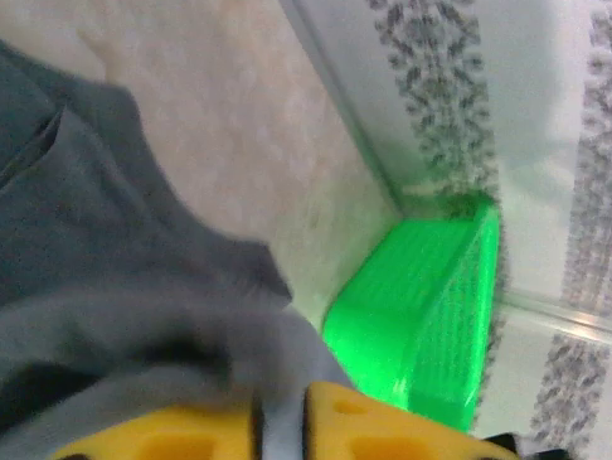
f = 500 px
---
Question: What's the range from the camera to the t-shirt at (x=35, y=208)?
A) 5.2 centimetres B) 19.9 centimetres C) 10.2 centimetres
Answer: B

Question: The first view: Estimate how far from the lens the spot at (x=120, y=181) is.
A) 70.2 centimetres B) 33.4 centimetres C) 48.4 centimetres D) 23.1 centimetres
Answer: D

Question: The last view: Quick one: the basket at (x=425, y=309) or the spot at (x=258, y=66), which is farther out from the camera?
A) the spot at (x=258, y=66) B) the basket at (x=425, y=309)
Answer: B

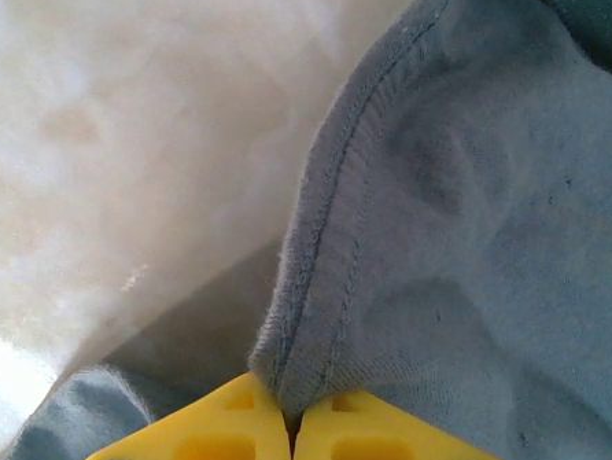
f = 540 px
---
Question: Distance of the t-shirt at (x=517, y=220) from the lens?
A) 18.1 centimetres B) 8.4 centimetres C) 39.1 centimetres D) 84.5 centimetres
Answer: A

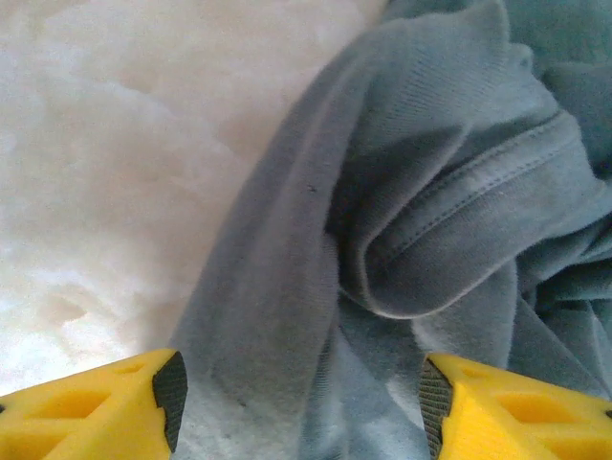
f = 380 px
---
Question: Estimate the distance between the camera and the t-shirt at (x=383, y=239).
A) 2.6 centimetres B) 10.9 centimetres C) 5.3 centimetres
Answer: B

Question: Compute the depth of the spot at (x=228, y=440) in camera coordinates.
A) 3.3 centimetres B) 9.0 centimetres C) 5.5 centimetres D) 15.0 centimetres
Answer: B

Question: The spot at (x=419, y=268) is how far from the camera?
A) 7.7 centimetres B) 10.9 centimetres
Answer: B

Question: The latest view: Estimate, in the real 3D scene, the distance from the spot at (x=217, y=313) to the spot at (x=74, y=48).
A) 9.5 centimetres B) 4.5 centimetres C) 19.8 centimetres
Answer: A

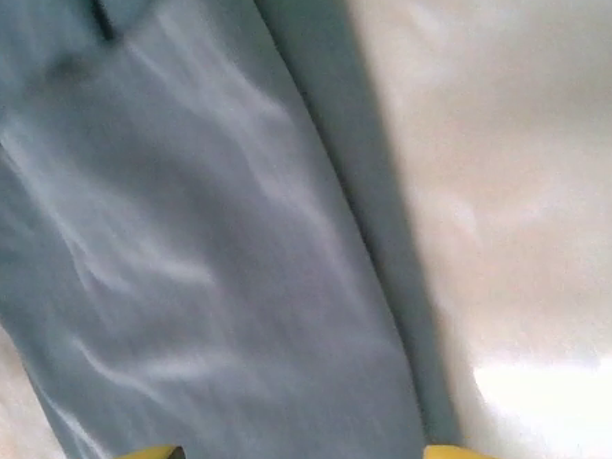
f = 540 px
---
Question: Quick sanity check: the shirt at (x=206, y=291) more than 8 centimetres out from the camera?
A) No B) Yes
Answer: B

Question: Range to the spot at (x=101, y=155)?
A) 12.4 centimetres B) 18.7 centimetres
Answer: B

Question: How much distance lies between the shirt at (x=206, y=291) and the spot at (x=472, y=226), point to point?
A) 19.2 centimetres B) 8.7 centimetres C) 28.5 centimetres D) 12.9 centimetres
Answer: B

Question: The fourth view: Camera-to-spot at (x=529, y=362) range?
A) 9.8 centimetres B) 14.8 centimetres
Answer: B

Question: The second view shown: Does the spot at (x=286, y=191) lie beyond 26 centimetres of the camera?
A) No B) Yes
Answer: A

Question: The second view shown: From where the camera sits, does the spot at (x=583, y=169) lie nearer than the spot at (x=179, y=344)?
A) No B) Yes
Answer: A

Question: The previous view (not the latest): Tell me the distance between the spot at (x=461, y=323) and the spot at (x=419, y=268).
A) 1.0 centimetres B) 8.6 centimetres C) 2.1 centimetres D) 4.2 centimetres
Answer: C

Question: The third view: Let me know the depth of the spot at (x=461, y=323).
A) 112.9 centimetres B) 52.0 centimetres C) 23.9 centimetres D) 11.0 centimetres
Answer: D

